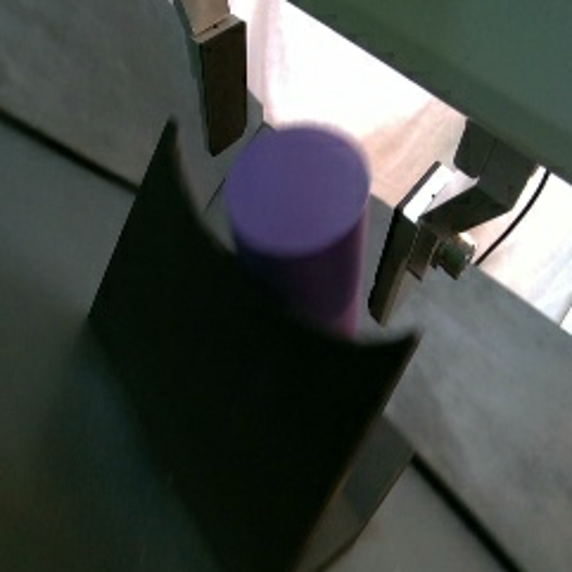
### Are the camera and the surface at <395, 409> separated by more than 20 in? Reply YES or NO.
NO

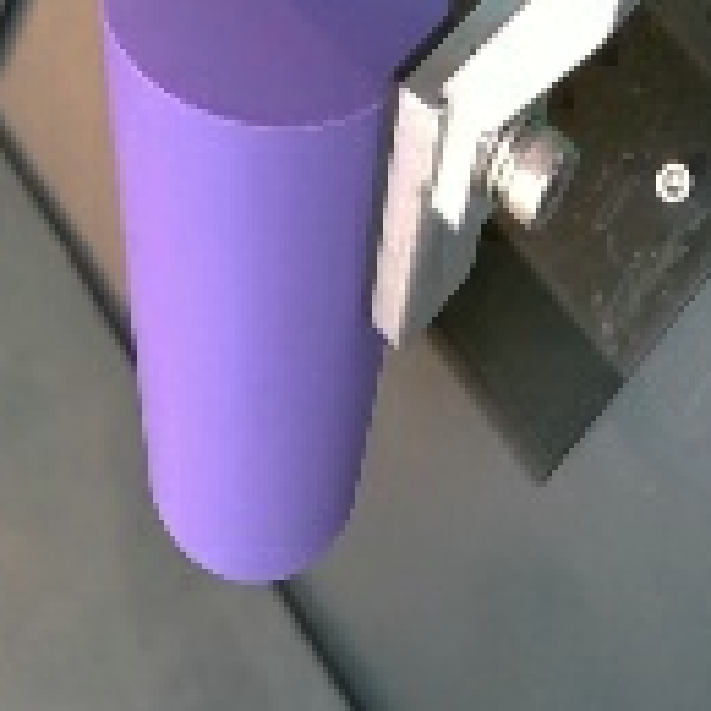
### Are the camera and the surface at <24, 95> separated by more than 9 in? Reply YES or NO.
YES

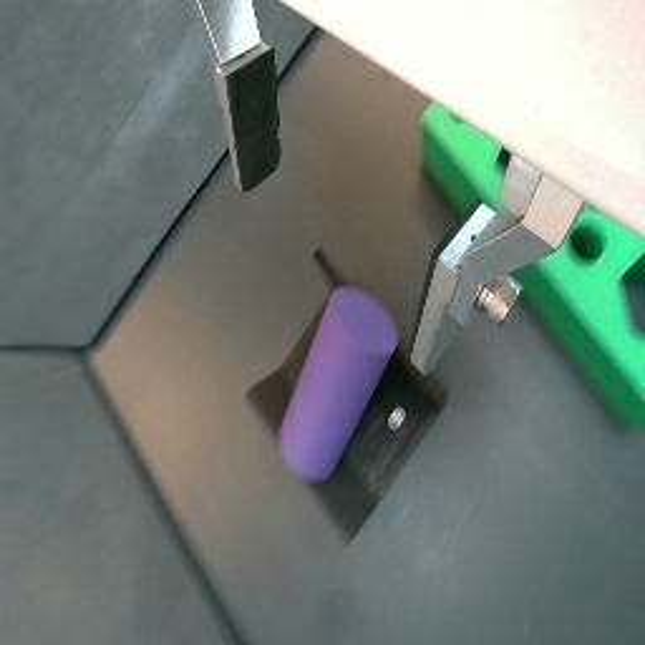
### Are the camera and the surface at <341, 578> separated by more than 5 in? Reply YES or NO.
YES

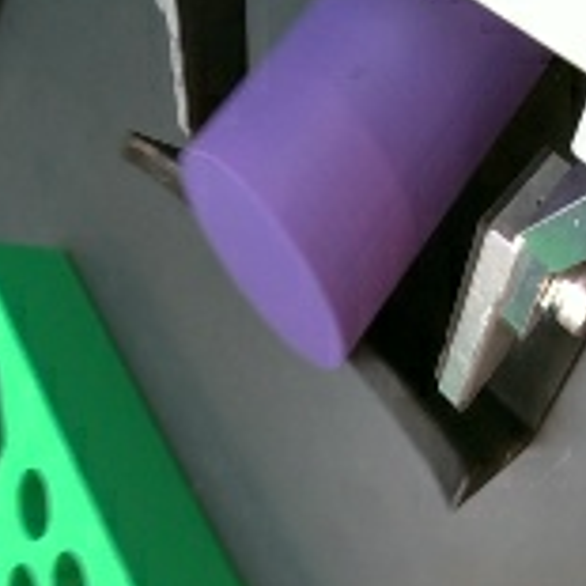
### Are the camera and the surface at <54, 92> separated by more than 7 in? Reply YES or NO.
YES

